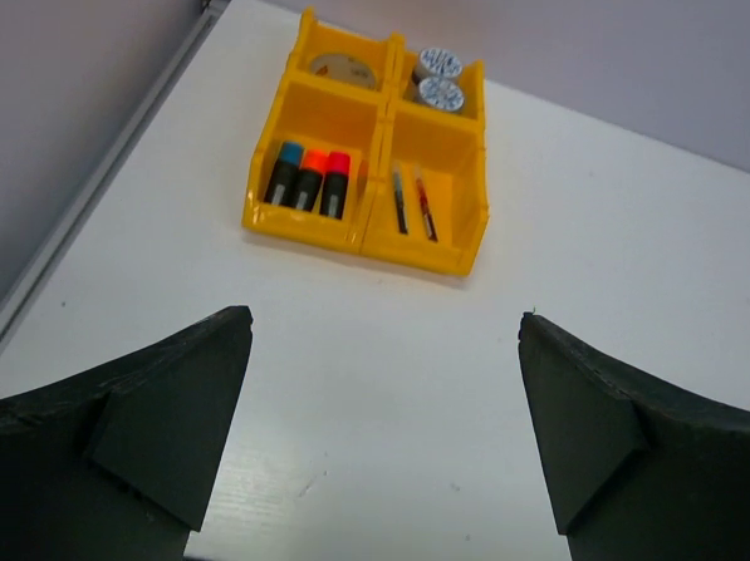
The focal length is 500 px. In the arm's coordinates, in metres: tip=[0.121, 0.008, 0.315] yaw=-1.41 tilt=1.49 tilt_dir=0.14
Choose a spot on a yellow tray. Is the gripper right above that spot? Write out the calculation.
Yellow tray: at (386, 131)
Spot straight below the gripper: (283, 494)
Gap right in the image: about 0.050 m
Gap up in the image: about 0.354 m
Image right, in the arm's axes = (cos(yaw), sin(yaw)) = (cos(-1.41), sin(-1.41)) = (0.160, -0.987)
Image up, in the arm's axes = (-sin(yaw), cos(yaw)) = (0.987, 0.160)
Move = gap right * image right + gap up * image up = 0.050 * (0.160, -0.987) + 0.354 * (0.987, 0.160) = (0.357, 0.007) m
Target = tip + move = (0.121, 0.008) + (0.357, 0.007) = (0.478, 0.015) m
Distance to move = sqrt(0.357^2 + 0.007^2) = 0.357 m
Lined up (within 0.02 m)? 0.357 >= 0.02, so no
